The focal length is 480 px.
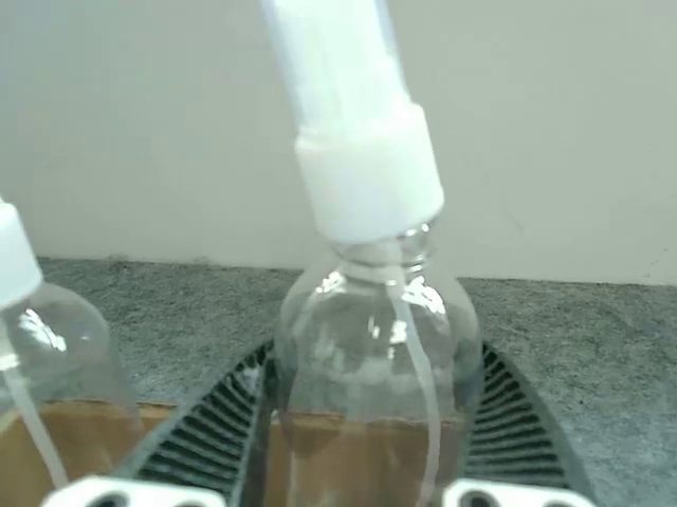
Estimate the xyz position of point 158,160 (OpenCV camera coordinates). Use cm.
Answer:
(-12.4, -6.1, 30.9)

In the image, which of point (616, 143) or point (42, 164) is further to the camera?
point (42, 164)

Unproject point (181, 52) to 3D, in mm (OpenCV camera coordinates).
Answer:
(-97, -116, 275)

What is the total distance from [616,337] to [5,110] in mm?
392

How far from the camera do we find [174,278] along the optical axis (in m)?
0.32

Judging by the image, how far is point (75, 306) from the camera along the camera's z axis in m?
0.11

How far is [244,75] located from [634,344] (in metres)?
0.25

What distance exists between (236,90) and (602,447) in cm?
25.3

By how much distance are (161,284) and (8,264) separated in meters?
0.22

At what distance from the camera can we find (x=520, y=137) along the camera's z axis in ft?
0.85

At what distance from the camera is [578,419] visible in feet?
0.63

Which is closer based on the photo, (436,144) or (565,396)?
(565,396)

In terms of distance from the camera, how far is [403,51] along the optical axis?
251 mm

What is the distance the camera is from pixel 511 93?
0.819 ft

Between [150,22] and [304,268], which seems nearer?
[150,22]

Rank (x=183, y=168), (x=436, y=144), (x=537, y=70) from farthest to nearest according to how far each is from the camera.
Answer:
(x=183, y=168) → (x=436, y=144) → (x=537, y=70)

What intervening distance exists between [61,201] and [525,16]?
1.039 ft

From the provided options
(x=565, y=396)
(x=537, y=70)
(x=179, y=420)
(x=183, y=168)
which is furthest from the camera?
(x=183, y=168)

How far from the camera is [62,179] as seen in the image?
32.9 cm

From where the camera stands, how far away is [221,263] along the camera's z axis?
33.3 centimetres

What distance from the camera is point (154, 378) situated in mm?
228

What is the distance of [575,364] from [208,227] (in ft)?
0.77

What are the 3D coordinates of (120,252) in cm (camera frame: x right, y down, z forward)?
(-16.7, -0.1, 34.7)
